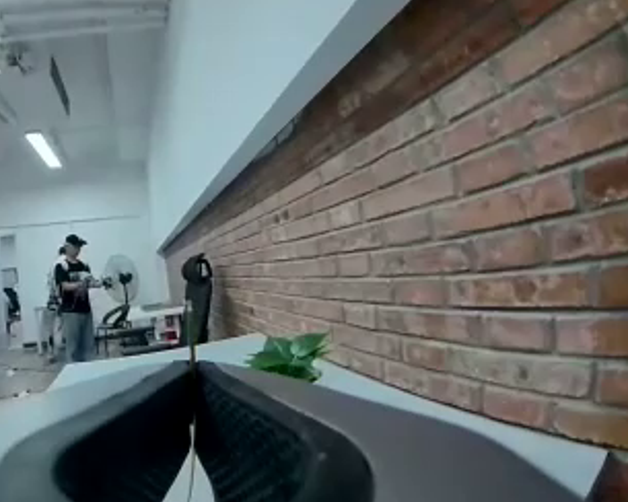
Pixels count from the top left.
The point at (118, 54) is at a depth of 203.0 cm.
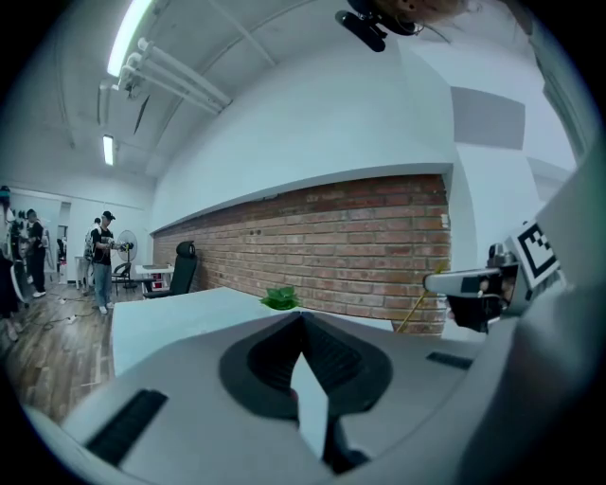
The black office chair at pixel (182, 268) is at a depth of 119.3 cm.
